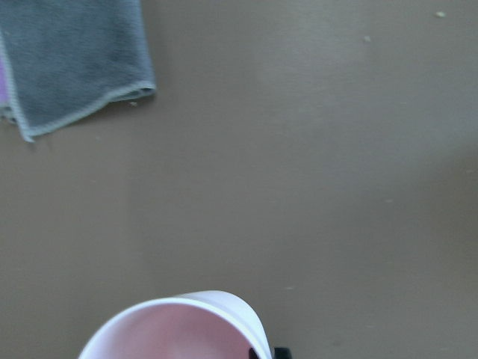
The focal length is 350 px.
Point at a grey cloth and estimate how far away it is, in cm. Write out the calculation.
Location: (75, 56)
Opposite edges: (5, 72), (146, 46)
Size in pixels = √((146 - 5)² + (72 - 46)²) = 143 px
True size ≈ 11.1 cm
Depth = focal length × true size / size in pixels = 350 × 11.1 / 143 = 27.2 cm
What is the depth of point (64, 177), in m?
0.26
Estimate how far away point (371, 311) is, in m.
0.23
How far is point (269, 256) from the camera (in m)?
0.24
